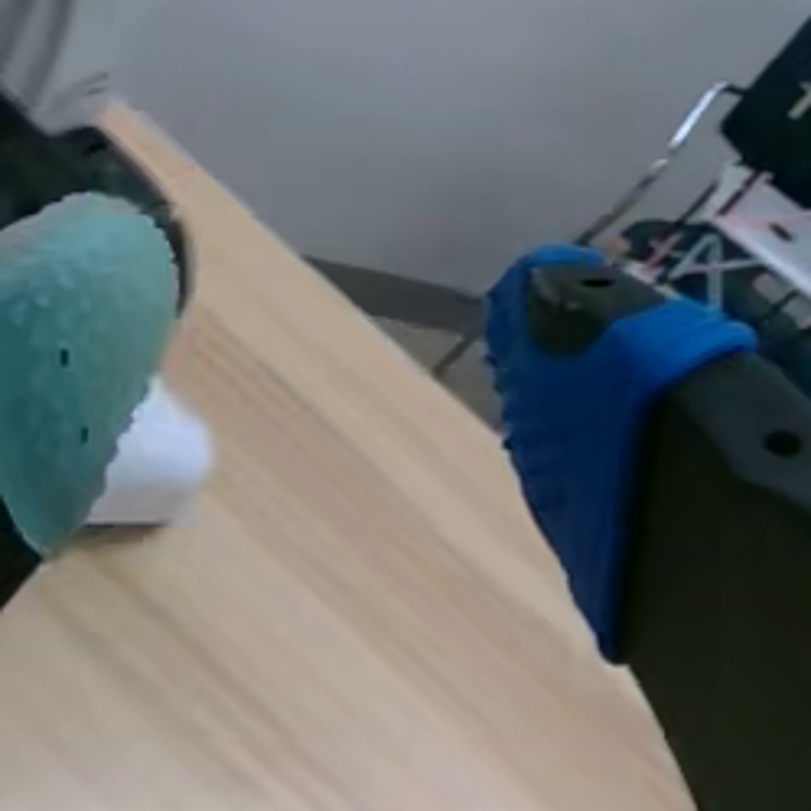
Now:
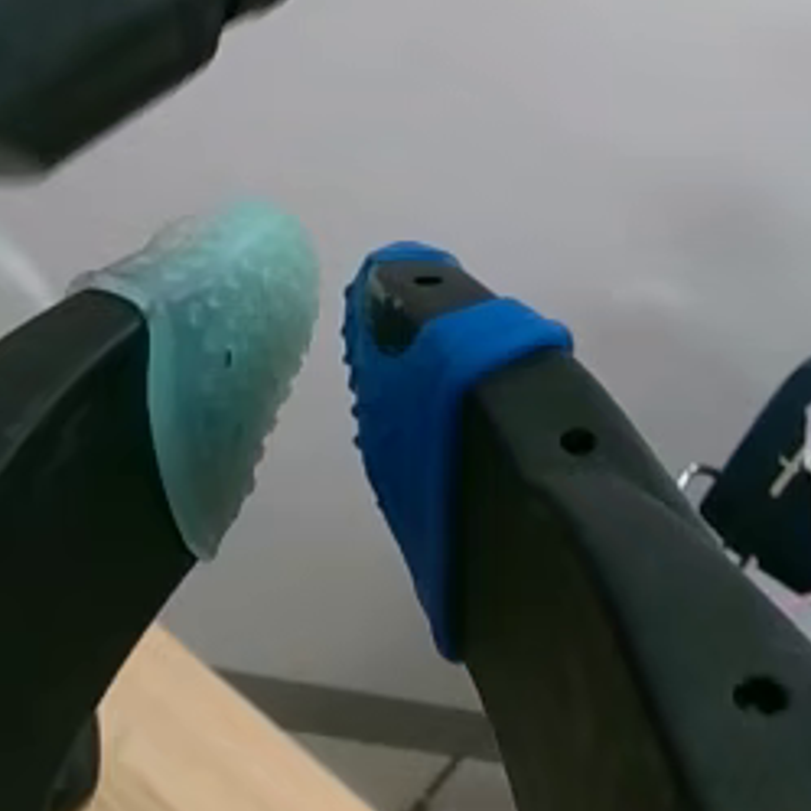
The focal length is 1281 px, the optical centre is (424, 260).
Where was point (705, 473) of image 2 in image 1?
[730, 92]
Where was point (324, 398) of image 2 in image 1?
out of view
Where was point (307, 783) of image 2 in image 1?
[354, 330]
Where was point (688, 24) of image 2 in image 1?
out of view
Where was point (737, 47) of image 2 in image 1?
out of view
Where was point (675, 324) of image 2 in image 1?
out of view
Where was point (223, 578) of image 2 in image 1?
[259, 163]
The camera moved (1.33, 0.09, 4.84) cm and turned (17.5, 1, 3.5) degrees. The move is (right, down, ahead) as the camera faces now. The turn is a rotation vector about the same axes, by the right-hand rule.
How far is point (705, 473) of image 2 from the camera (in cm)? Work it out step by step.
Match in image 1: (730, 92)
Lens distortion: small
Without the rotation = (730, 92) rotated by (-17.5, -1, -3.5) degrees = (709, 468)
Shift in y = 468 − 473 = -5 px, too small to triangulate
Estimated depth ≈ 132.5 cm
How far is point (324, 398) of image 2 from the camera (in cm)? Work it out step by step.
Match in image 1: out of view, so can't triangulate
Estimated depth ≈ 143.4 cm
